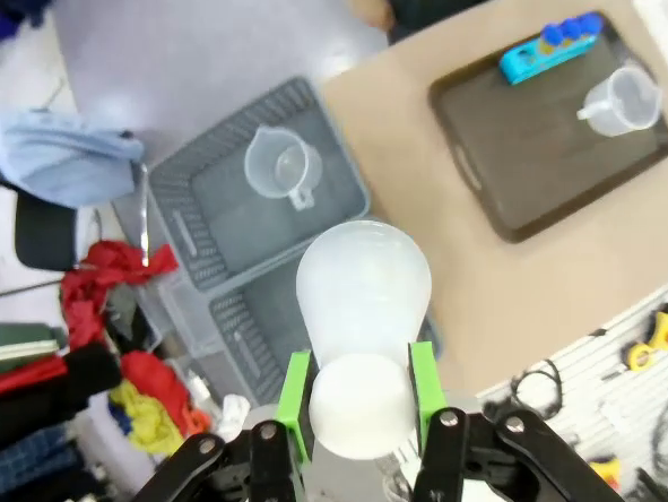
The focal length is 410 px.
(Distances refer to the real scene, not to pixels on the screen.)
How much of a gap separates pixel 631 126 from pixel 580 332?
14.24 inches

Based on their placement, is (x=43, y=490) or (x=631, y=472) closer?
(x=631, y=472)

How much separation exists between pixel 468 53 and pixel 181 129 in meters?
1.409

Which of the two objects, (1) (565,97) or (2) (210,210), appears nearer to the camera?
(1) (565,97)

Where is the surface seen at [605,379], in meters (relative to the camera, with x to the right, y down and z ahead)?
(0.607, 0.282, 0.746)

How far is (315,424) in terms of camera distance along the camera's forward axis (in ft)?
0.403

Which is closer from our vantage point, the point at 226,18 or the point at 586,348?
the point at 586,348

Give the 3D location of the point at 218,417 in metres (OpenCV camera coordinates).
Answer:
(-0.509, 0.737, 1.671)

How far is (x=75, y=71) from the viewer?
5.813 ft

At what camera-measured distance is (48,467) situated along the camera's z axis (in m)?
0.936

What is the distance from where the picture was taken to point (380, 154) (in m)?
0.660

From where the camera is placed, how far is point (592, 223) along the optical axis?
0.603 meters

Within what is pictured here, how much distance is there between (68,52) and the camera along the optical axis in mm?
1772

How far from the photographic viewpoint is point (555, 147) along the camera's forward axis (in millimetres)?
597

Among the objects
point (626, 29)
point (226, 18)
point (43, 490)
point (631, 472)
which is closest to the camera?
point (626, 29)

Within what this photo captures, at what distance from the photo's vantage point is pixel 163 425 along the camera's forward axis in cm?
153.8

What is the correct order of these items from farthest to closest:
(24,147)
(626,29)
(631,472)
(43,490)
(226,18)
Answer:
(226,18) → (24,147) → (43,490) → (631,472) → (626,29)

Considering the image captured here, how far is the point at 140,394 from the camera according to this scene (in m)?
1.571

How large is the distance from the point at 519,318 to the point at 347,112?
1.482 feet

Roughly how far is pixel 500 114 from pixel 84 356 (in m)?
1.551

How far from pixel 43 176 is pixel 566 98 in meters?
1.540

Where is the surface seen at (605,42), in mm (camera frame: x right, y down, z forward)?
(485, -375, 552)

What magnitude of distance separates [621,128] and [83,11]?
251.4 centimetres
